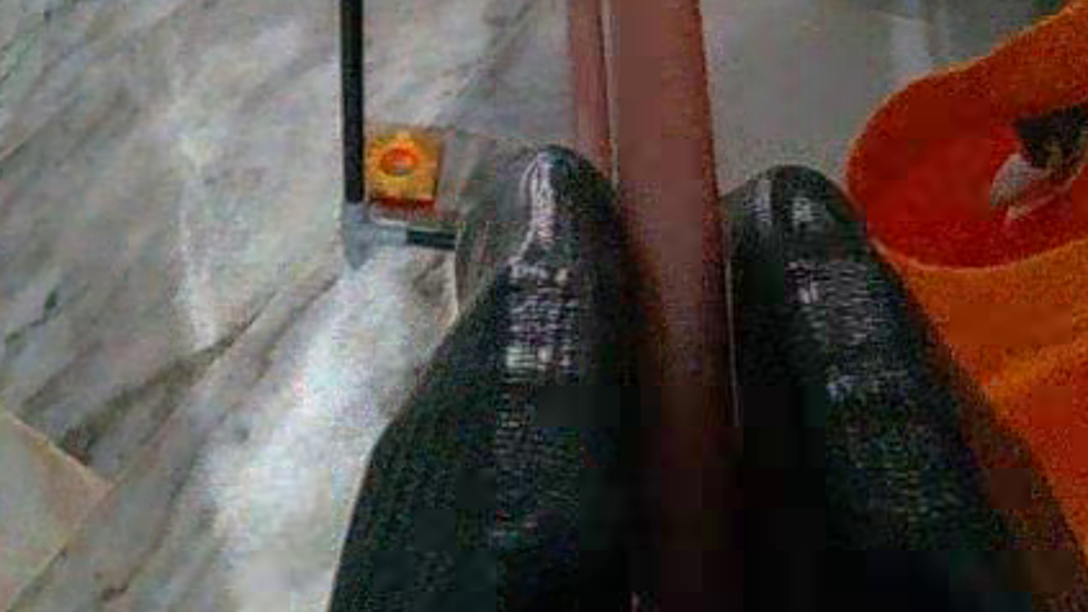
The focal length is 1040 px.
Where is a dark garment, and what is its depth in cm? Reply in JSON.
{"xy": [862, 500], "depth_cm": 5.9}
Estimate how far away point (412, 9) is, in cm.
102.0
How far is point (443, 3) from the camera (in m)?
1.027
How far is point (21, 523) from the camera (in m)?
0.731
